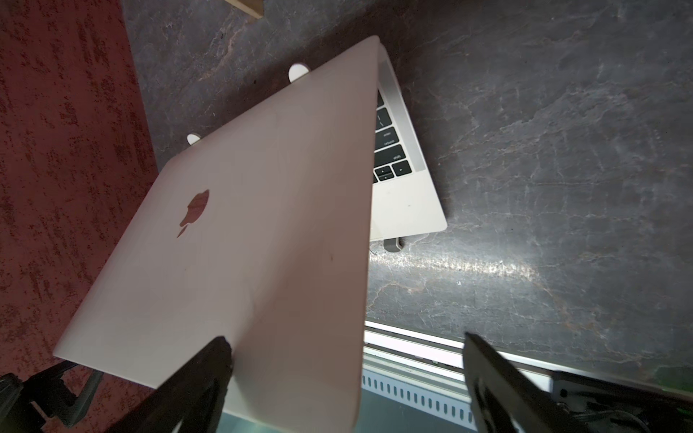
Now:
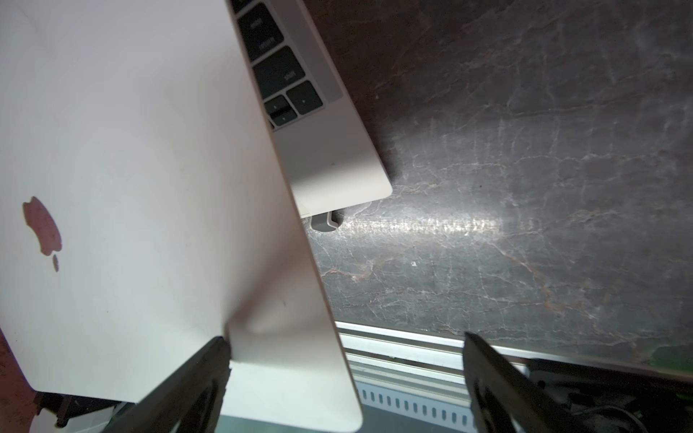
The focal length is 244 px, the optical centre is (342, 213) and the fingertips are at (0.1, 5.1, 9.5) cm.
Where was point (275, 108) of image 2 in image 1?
[382, 172]
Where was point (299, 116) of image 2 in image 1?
[395, 177]
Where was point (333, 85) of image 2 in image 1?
[420, 162]
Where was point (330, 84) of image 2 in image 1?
[418, 162]
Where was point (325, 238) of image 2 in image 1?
[390, 257]
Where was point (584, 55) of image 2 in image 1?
[581, 152]
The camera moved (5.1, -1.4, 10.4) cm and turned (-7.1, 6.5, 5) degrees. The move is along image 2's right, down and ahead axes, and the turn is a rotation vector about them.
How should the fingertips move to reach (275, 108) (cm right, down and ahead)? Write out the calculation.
Match in image 1: (382, 172)
Lens distortion: small
Without the rotation = (382, 172) rotated by (7.1, -6.5, -5) degrees = (350, 139)
Parallax in x = 350 - 275 = 75 px
Pixels from centre = 350 - 342 = 8 px
Depth = (focal length * move right - pixels from centre * move ahead) / parallax = (244 * 5.1 - 8 * 10.4) / 75 = (1244.4 - 83.2) / 75 = 1161.2 / 75 = 15.5 cm
Right of the camera: about -4.2 cm
Down from the camera: about -6.2 cm
Offset = (right, down, depth) - fingertips = (-4.2, -6.2, 15.5) - (0.1, 5.1, 9.5) = (-4.3, -11.3, 6.0) cm
Between the fingers? no
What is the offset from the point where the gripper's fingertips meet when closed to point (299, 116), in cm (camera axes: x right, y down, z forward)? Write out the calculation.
Match in image 1: (395, 177)
Lens distortion: small
Without the rotation = (395, 177) rotated by (7.1, -6.5, -5) degrees = (363, 143)
Parallax in x = 363 - 299 = 64 px
Pixels from centre = 363 - 342 = 21 px
Depth = (focal length * move right - pixels from centre * move ahead) / parallax = (244 * 5.1 - 21 * 10.4) / 64 = (1244.4 - 218.4) / 64 = 1026 / 64 = 16.0 cm
Right of the camera: about -2.8 cm
Down from the camera: about -5.9 cm
Offset = (right, down, depth) - fingertips = (-2.8, -5.9, 16.0) - (0.1, 5.1, 9.5) = (-2.9, -11.0, 6.5) cm
Between the fingers? no
